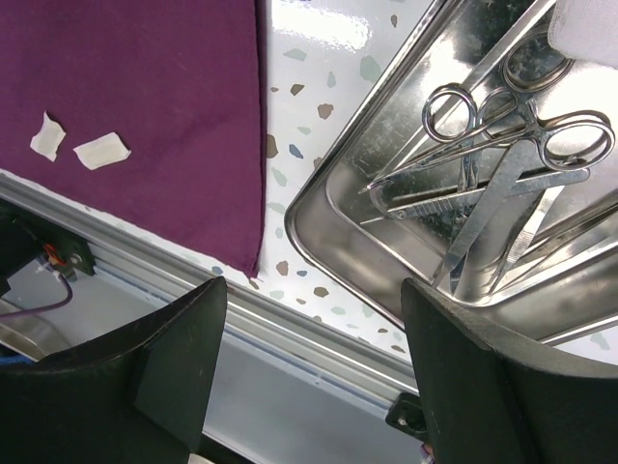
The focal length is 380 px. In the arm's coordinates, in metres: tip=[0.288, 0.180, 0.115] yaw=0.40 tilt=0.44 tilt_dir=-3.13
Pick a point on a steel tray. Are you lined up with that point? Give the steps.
Steel tray: pixel (323, 217)
Going straight down, the gripper lands at: (386, 160)
Gap right in the picture ≈ -0.035 m
Gap up in the picture ≈ -0.047 m
Picture right, in the arm's axes = (cos(yaw), sin(yaw)) = (cos(0.40), sin(0.40)) = (0.921, 0.389)
Picture up, in the arm's axes = (-sin(yaw), cos(yaw)) = (-0.389, 0.921)
Move = gap right × picture right + gap up × picture up = -0.035 × (0.921, 0.389) + (-0.047) × (-0.389, 0.921) = (-0.014, -0.057) m
Goal = tip + move = (0.288, 0.180) + (-0.014, -0.057) = (0.274, 0.123) m
Length of the move = √((-0.014)² + (-0.057)²) = 0.059 m
Lined up (within 0.02 m)? 0.059 ≥ 0.02, so no
